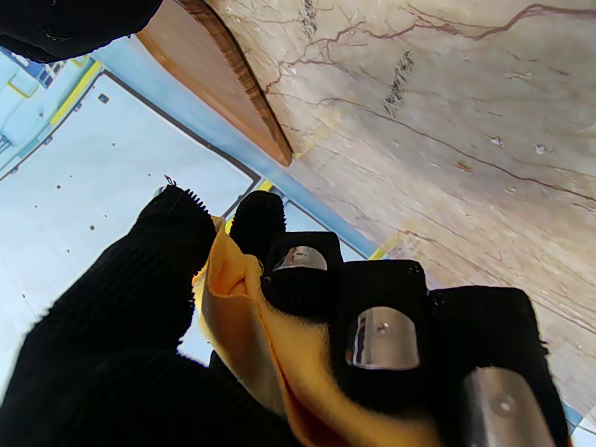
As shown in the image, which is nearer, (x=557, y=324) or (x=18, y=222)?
(x=557, y=324)

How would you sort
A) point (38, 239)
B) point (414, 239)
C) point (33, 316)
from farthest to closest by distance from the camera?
point (38, 239)
point (33, 316)
point (414, 239)

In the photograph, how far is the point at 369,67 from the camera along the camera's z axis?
157 mm

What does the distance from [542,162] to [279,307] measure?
0.111 meters

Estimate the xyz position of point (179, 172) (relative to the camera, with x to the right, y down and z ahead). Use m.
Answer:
(-0.207, -0.088, 0.612)

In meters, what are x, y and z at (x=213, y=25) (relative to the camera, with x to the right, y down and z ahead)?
(-0.059, -0.139, 0.246)

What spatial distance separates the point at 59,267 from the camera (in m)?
0.579

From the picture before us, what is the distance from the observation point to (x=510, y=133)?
0.121 meters

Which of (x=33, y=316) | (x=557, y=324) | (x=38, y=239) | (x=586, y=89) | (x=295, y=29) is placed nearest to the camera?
(x=586, y=89)

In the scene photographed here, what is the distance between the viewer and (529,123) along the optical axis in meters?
0.111

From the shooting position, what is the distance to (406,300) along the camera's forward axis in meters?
0.066

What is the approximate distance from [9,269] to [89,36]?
0.635 meters

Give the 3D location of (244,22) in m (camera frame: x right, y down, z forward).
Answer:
(-0.034, -0.129, 0.224)

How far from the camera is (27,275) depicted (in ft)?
1.937

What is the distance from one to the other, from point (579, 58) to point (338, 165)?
23.0 centimetres

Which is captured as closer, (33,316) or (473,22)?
(473,22)

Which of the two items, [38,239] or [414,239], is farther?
[38,239]

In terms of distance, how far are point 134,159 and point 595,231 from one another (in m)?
0.691

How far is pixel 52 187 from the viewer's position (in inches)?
26.88

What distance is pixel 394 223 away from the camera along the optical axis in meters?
0.325

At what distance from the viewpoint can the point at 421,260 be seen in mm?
352

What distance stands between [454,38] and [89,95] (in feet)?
2.861

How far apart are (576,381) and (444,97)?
11.74 inches
